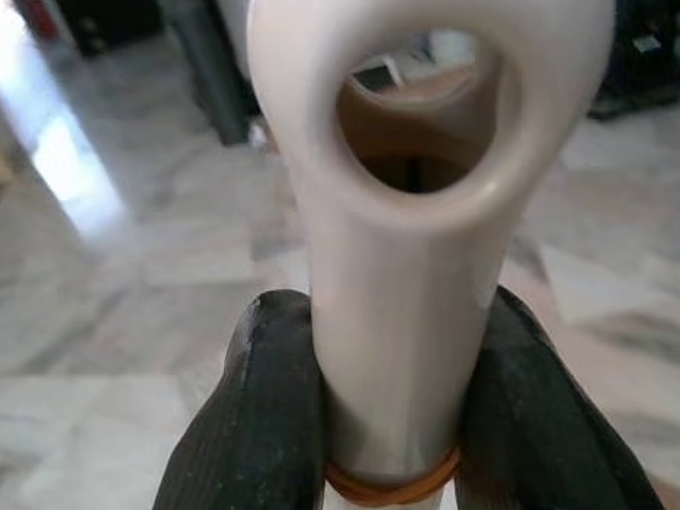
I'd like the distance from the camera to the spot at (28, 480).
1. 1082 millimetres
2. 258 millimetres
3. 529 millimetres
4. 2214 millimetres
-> 1. 1082 millimetres
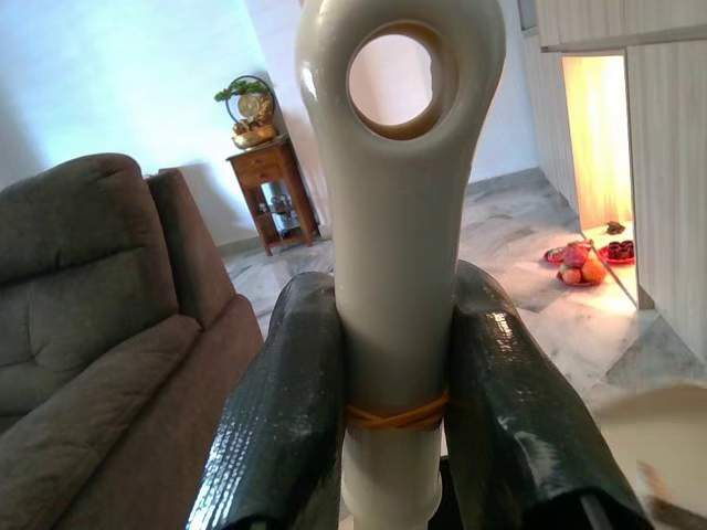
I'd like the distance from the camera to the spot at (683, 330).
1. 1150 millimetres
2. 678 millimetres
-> 1. 1150 millimetres
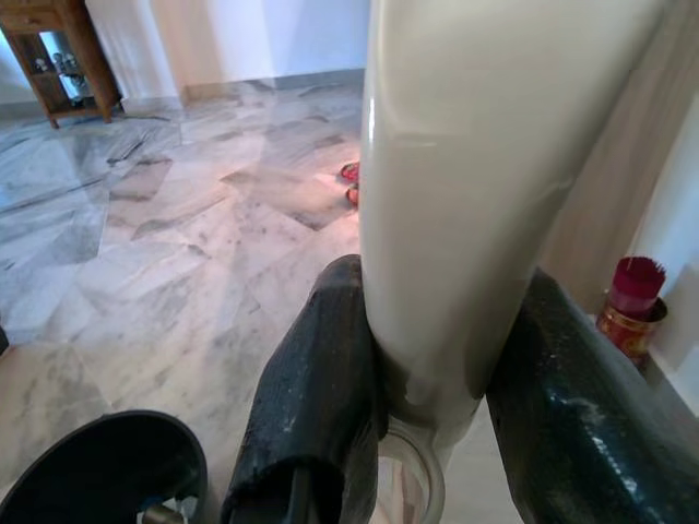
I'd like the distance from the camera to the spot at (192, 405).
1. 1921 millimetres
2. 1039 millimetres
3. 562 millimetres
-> 2. 1039 millimetres
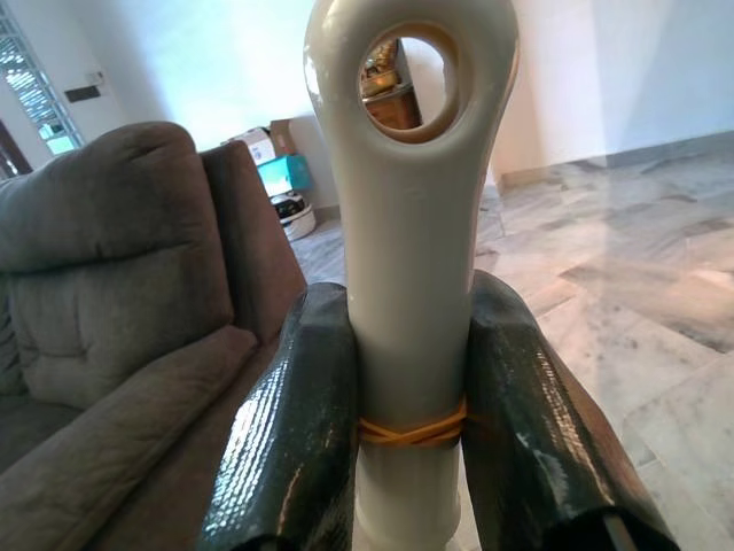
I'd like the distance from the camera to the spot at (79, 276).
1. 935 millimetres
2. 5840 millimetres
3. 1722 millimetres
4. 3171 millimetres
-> 1. 935 millimetres
